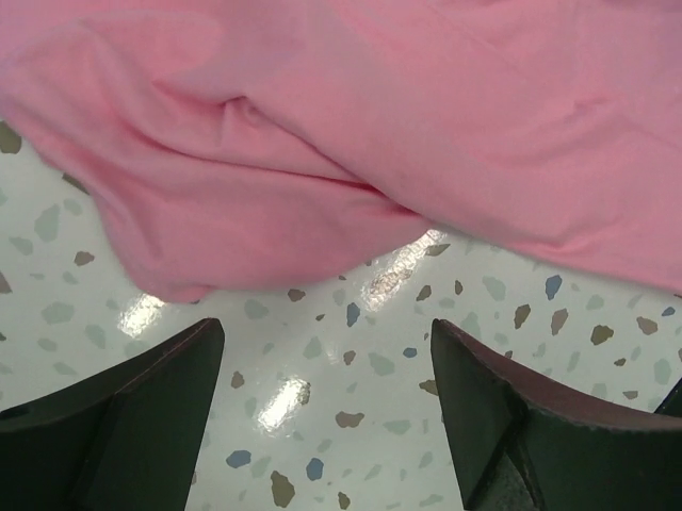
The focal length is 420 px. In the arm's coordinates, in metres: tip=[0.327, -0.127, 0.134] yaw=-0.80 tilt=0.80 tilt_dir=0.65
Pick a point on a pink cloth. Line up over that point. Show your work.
Pink cloth: pixel (254, 143)
Where the gripper would land: (308, 286)
Gap right in the picture ≈ -0.033 m
Gap up in the picture ≈ 0.088 m
Picture right, in the arm's axes = (cos(yaw), sin(yaw)) = (cos(-0.80), sin(-0.80)) = (0.697, -0.717)
Picture up, in the arm's axes = (-sin(yaw), cos(yaw)) = (0.717, 0.697)
Move = gap right · picture right + gap up · picture up = -0.033 · (0.697, -0.717) + 0.088 · (0.717, 0.697) = (0.040, 0.085) m
New position = tip + move = (0.327, -0.127) + (0.040, 0.085) = (0.367, -0.042) m
Length of the move = √(0.040² + 0.085²) = 0.094 m
Already lined up (within 0.02 m)? 0.094 ≥ 0.02, so no
